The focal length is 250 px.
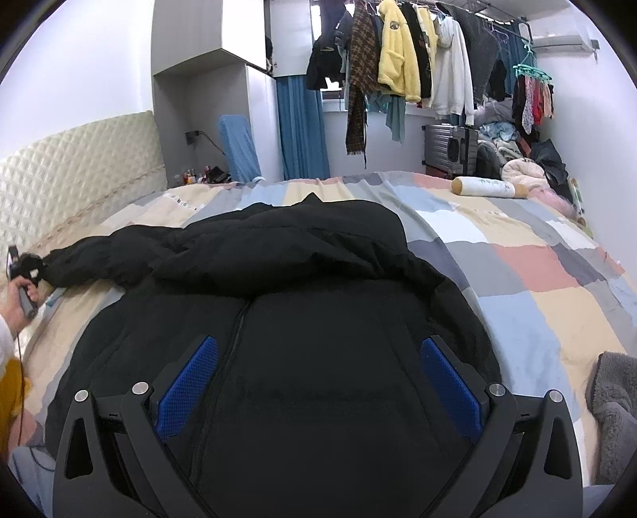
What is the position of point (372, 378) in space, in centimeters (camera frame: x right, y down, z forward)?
(5.1, 10.2, 20.1)

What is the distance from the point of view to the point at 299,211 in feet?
1.168

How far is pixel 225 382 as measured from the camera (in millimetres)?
195

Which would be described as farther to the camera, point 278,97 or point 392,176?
point 278,97

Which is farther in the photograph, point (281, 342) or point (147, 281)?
point (147, 281)

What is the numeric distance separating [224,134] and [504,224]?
1.195 meters

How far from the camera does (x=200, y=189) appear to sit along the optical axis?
2.928 ft

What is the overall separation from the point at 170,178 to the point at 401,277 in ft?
4.457

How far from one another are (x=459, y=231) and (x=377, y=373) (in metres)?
0.450

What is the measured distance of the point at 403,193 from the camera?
2.382 ft

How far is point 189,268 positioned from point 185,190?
0.680m

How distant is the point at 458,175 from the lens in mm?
1594

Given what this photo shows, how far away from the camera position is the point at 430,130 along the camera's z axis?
1769 mm

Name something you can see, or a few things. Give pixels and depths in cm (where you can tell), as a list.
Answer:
- patchwork bedspread [557,303]
- black padded jacket [319,319]: 26.9 cm

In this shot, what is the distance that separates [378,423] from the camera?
16.0 cm

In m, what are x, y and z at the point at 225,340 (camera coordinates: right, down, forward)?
(-0.100, 0.083, 0.248)

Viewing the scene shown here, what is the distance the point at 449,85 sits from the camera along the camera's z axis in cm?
102.8
